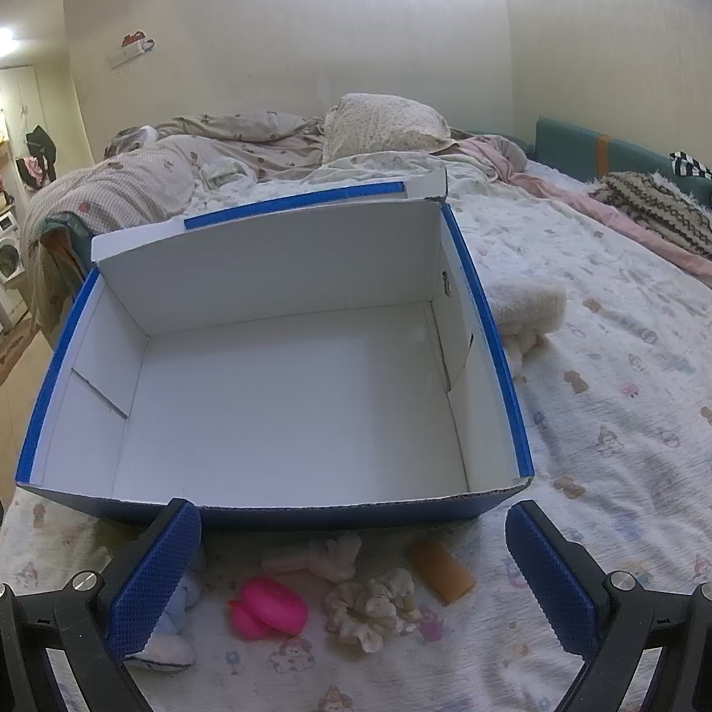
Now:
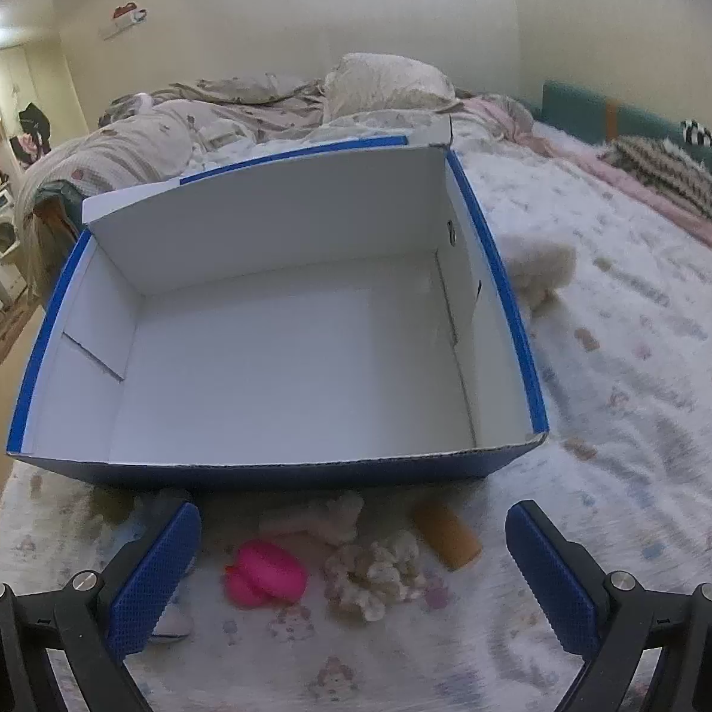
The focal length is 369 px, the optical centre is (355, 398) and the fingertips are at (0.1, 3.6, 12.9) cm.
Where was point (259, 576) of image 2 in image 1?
[262, 610]
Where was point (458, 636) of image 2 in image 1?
[452, 666]
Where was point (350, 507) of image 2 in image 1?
[349, 547]
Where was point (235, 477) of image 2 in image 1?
[240, 517]
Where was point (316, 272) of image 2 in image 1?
[316, 320]
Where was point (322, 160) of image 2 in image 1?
[322, 212]
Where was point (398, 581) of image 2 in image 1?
[395, 615]
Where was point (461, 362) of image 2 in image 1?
[455, 408]
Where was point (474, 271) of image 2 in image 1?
[467, 322]
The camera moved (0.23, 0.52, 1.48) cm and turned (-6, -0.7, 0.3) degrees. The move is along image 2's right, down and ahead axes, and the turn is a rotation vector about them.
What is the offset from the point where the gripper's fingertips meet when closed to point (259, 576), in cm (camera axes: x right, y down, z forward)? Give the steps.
Match in image 1: (262, 610)
Lens distortion: too large to triangulate
Estimated depth ≈ 19.4 cm
Right of the camera ≈ -5.6 cm
Down from the camera ≈ 10.5 cm
Offset = (right, down, depth) - fingertips = (-5.6, 10.5, 19.4) - (0.1, 3.6, 12.9) = (-5.7, 6.9, 6.5) cm
Between the fingers? no
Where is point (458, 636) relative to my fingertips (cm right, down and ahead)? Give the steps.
Match in image 1: (452, 666)
Lens distortion: too large to triangulate
Estimated depth ≈ 18.2 cm
Right of the camera ≈ 6.2 cm
Down from the camera ≈ 14.3 cm
Offset = (right, down, depth) - fingertips = (6.2, 14.3, 18.2) - (0.1, 3.6, 12.9) = (6.1, 10.7, 5.3) cm
Between the fingers? no
